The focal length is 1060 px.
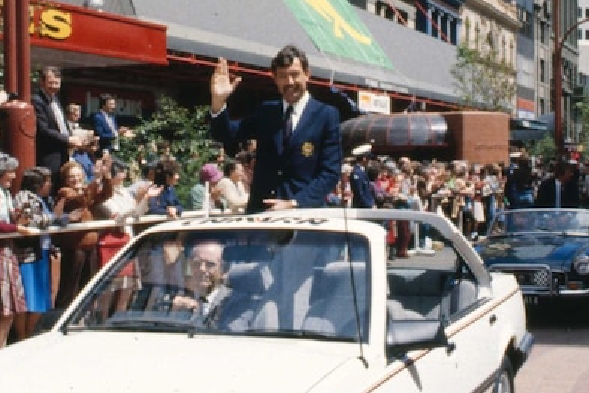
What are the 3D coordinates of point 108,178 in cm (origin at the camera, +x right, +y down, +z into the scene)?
(-172, -17, 981)

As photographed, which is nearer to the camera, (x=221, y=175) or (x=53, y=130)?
(x=53, y=130)

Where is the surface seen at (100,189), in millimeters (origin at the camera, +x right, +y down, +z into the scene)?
(-1794, -69, 9810)

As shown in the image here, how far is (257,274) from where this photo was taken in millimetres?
4700

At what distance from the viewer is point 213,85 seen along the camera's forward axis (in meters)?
5.80

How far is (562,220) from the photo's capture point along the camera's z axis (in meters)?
13.6

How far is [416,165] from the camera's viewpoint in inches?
848

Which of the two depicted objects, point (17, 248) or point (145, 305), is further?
point (17, 248)

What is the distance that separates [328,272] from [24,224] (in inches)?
172

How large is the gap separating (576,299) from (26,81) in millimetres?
6445

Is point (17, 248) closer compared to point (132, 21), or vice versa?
point (17, 248)

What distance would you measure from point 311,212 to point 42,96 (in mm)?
5609

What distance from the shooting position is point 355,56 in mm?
28561

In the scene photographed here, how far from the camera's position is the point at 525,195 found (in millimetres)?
20390

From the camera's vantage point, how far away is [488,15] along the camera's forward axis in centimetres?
5961

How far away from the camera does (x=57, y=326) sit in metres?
4.89

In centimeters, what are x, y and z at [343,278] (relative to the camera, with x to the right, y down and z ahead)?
(21, 36, 463)

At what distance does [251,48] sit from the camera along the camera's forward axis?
22910 mm

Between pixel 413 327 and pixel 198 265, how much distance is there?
1028 millimetres

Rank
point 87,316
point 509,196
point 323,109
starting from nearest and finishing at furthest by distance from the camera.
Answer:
point 87,316 < point 323,109 < point 509,196

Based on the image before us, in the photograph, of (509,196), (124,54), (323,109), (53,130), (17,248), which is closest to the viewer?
(323,109)

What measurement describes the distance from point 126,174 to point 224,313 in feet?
22.2

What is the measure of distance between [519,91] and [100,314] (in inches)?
2230
